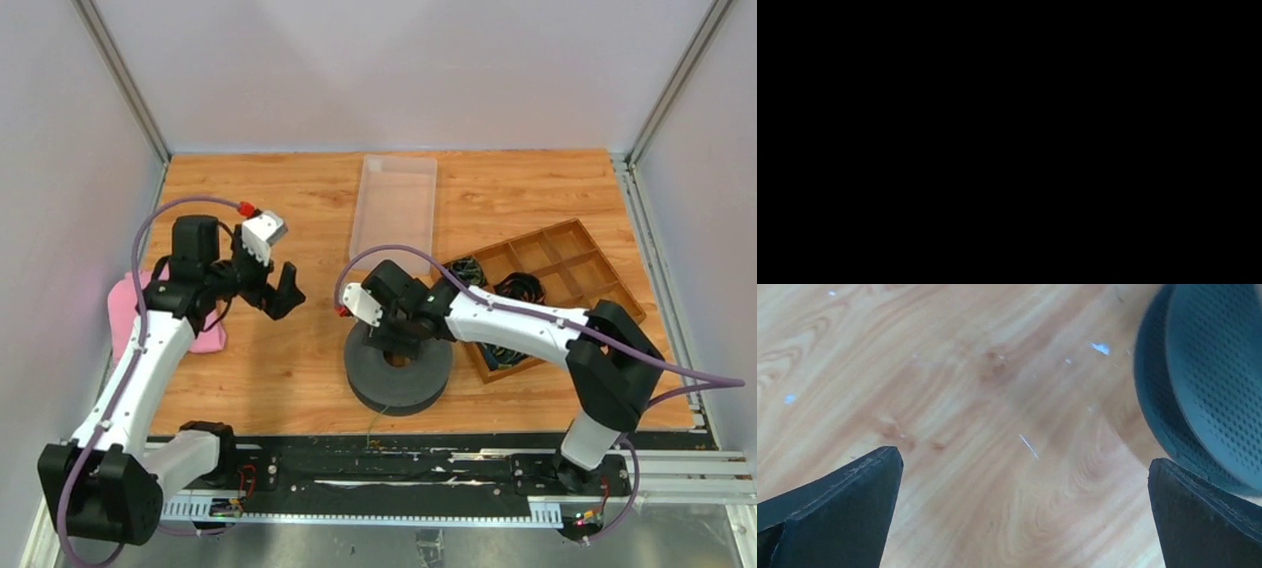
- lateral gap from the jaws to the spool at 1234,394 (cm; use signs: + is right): +12.9
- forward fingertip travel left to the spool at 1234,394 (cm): 9.9
